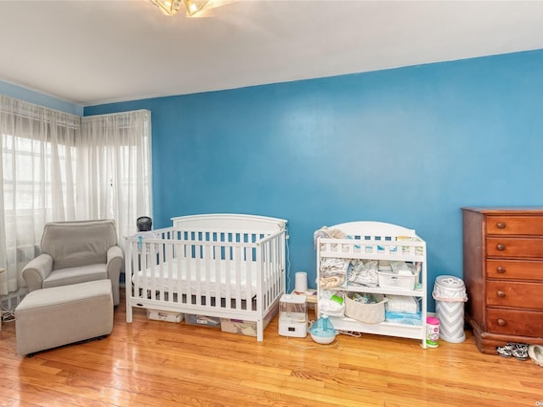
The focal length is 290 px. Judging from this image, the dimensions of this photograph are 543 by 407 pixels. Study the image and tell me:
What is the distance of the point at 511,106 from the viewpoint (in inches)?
101

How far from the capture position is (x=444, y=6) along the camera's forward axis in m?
1.90

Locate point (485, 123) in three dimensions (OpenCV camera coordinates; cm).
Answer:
(189, -71, 263)

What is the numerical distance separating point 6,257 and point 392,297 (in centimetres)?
374

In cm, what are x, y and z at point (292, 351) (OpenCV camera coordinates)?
(15, 113, 224)

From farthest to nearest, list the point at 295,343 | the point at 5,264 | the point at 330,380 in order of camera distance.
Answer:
the point at 5,264
the point at 295,343
the point at 330,380

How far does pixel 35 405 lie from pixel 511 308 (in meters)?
3.17

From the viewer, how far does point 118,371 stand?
1.97 meters

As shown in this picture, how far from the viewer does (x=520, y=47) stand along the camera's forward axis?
2.47m

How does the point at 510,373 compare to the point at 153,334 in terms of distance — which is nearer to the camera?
the point at 510,373

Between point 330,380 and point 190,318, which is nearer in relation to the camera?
point 330,380

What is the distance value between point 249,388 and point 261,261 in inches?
36.2

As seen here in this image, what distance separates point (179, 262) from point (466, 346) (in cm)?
244

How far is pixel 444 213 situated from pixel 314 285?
142 cm

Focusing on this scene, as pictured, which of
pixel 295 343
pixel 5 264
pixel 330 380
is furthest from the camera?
pixel 5 264

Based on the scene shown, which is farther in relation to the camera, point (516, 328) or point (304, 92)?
point (304, 92)

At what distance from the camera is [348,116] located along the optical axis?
116 inches

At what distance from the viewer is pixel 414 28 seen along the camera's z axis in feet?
7.07

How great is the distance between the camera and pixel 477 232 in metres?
2.32

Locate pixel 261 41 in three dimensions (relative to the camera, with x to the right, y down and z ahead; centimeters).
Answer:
(-8, -127, 229)

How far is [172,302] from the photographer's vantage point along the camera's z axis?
2667mm

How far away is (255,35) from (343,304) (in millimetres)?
2251

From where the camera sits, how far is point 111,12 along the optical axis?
1.88 metres
